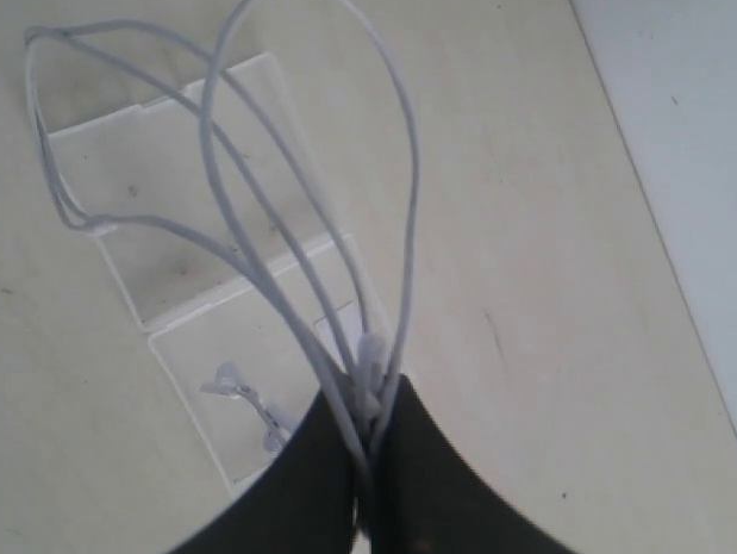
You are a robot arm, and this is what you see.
What's the camera's distance to the spot at pixel [116, 27]? Roughly is fine. Answer: Roughly 263 mm.
Give the depth of the spot at pixel [679, 244] relative to the camera. Roughly is fine. Answer: Roughly 385 mm.
The spot at pixel [97, 267] and the spot at pixel [489, 141]: which is further from the camera? Answer: The spot at pixel [489, 141].
Which is the more distant of the spot at pixel [730, 39] and the spot at pixel [483, 373]? Answer: The spot at pixel [483, 373].
What is the depth value of the spot at pixel [530, 27]? Roughly is fine. Answer: Roughly 348 mm.
